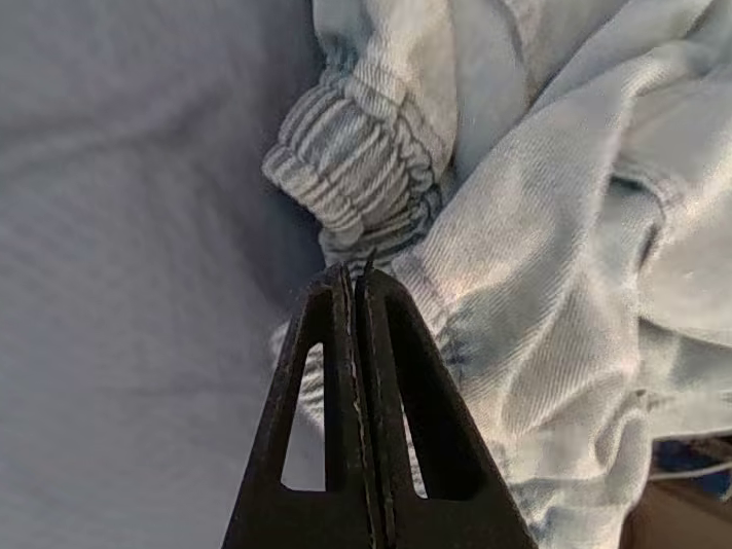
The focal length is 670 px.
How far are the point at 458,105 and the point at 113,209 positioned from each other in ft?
0.395

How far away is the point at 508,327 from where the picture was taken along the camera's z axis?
198mm

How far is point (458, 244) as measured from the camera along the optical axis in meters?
0.186

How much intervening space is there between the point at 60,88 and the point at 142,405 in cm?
10.8

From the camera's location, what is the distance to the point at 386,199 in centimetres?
22.3

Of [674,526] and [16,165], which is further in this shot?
[674,526]

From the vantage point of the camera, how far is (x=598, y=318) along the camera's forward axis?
205 millimetres

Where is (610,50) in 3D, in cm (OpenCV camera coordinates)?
(8.2, -7.6, 24.3)

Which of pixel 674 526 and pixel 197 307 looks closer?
pixel 197 307

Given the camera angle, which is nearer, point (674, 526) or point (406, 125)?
point (406, 125)

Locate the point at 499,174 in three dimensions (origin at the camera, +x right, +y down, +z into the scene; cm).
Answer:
(3.6, -2.7, 19.0)

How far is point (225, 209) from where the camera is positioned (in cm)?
23.2

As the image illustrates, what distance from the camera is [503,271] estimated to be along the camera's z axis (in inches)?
7.60

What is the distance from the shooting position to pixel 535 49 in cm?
24.9

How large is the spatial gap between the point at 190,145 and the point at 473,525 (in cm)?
17.3

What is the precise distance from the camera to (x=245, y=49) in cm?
22.3

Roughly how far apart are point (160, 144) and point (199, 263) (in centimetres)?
4.2

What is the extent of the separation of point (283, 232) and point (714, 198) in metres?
0.144

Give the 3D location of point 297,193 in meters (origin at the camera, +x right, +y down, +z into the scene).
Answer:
(-0.022, -0.025, 0.210)

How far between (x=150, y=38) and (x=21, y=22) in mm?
38

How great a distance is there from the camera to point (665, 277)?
24.4 cm
